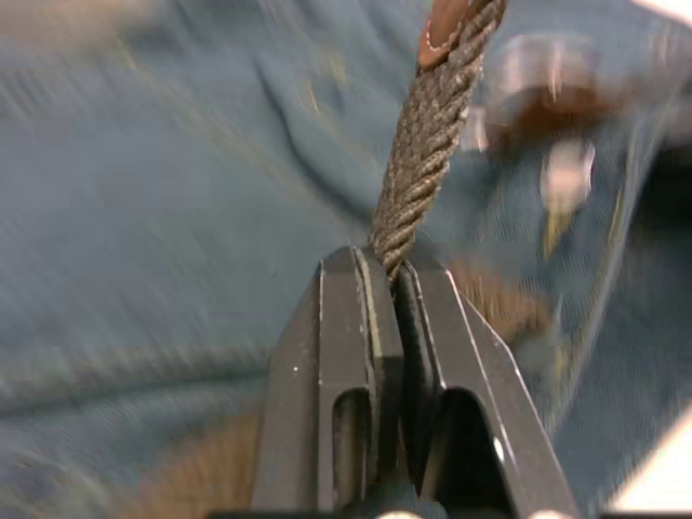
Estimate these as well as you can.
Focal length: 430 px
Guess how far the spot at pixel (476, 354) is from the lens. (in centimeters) 6.1 cm
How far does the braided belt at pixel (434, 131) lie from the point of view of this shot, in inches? 3.1 in
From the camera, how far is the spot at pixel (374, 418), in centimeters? 6.1 cm
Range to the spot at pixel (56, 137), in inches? 8.2 in
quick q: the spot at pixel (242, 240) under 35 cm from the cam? yes
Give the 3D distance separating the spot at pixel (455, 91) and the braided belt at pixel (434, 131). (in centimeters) 0.8 cm
